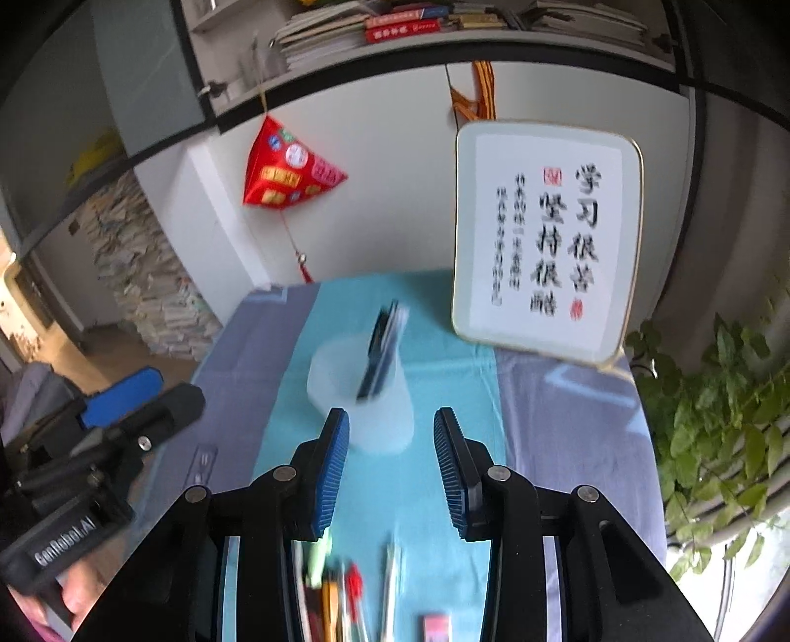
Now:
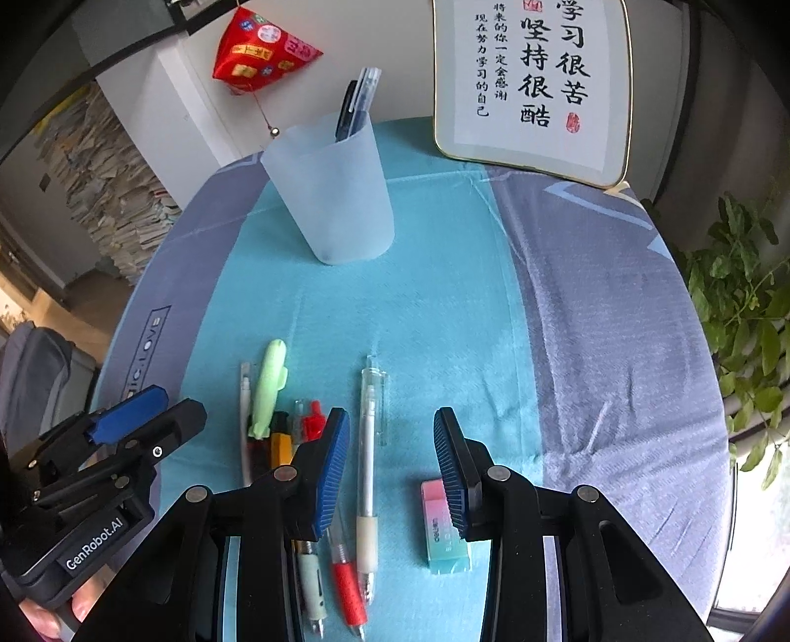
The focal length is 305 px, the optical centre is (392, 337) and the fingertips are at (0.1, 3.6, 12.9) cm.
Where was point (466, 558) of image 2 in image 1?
out of view
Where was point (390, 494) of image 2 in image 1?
[403, 622]
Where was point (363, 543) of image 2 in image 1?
out of view
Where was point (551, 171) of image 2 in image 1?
[552, 352]
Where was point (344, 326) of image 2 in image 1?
[372, 508]
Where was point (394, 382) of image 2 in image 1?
[409, 557]
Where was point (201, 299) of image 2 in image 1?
[245, 453]
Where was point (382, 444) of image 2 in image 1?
[400, 593]
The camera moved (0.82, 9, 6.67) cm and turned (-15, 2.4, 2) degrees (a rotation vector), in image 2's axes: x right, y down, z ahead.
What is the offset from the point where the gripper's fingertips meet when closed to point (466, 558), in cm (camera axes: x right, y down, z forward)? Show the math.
Same point in image 1: out of view, so can't triangulate
Depth ≈ 10.9 cm
Right of the camera ≈ 3.3 cm
Down from the camera ≈ 10.0 cm
From the fingertips = (right, down, depth) − fingertips = (3.3, 10.0, 10.9) − (0.1, 3.6, 12.9) = (3.2, 6.4, -2.0) cm
If I closed now, would that point be between the fingertips? no
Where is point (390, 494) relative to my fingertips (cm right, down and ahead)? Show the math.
Same point in image 1: (403, 622)
Lens distortion: too large to triangulate
Depth ≈ 13.7 cm
Right of the camera ≈ -0.1 cm
Down from the camera ≈ 7.8 cm
From the fingertips = (right, down, depth) − fingertips = (-0.1, 7.8, 13.7) − (0.1, 3.6, 12.9) = (-0.2, 4.2, 0.8) cm
If I closed now, would that point be between the fingertips? no
